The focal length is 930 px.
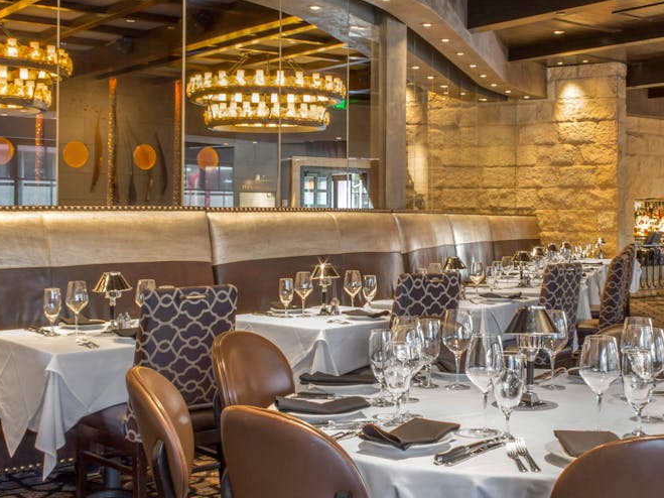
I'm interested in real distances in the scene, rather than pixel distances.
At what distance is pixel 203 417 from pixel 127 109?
3.47 metres

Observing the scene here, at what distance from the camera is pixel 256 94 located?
8092mm

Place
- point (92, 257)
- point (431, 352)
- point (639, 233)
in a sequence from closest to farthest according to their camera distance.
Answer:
1. point (431, 352)
2. point (92, 257)
3. point (639, 233)

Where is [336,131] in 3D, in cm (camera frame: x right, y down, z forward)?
(4, -115, 903)

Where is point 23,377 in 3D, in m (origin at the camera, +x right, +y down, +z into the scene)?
(-1.42, 0.59, 4.49)

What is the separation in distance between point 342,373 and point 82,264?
203 cm

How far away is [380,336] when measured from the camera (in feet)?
8.31

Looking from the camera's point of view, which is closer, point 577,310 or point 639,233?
point 577,310

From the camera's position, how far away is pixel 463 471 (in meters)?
2.04

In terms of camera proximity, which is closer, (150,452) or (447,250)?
(150,452)

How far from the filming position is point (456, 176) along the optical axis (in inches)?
548

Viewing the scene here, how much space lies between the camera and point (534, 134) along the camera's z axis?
13.9m

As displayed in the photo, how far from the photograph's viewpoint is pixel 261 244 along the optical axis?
24.0ft

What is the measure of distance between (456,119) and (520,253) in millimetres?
4665

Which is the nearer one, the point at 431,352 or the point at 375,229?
the point at 431,352

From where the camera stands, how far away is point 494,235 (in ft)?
37.6

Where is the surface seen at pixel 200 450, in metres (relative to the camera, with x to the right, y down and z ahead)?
(-0.58, 0.89, 4.27)

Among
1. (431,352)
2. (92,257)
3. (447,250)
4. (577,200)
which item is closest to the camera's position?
(431,352)

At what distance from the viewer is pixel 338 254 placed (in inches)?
316

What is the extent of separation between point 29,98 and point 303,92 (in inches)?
111

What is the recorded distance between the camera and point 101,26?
22.3 feet

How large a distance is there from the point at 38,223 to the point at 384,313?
2.24 meters

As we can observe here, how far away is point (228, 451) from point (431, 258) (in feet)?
24.2
